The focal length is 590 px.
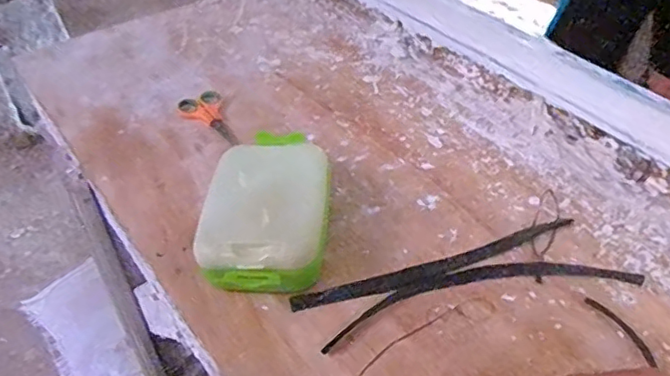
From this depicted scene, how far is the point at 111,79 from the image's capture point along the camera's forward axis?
823 millimetres

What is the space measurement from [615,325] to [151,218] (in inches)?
18.48

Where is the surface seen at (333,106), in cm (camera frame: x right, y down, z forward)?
(-0.2, -10.8, 77.6)

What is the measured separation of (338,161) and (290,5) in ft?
1.343

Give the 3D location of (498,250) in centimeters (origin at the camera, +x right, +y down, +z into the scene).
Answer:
(16.4, 6.3, 58.7)

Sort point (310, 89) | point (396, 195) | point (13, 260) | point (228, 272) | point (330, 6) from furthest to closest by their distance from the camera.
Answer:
1. point (13, 260)
2. point (330, 6)
3. point (310, 89)
4. point (396, 195)
5. point (228, 272)

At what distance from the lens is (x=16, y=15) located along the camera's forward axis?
224.6cm

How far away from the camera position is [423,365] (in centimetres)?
49.7

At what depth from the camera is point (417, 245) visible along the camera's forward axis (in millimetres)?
595

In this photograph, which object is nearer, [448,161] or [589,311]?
[589,311]

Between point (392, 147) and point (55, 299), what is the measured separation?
118.5cm

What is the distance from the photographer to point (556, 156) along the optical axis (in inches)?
27.12

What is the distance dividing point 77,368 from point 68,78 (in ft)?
2.810

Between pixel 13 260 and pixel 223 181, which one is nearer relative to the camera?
pixel 223 181

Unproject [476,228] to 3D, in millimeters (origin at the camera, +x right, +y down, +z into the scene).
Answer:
(147, 42, 609)

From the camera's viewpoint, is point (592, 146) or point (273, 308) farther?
point (592, 146)

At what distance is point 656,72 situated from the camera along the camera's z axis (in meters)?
1.250

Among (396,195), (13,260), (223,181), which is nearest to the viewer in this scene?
(223,181)

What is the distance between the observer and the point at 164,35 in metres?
0.914

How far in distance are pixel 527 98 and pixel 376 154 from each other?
8.13 inches

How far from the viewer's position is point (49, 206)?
176.4 cm

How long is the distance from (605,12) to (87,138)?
1025 millimetres

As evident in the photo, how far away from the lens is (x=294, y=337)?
520mm
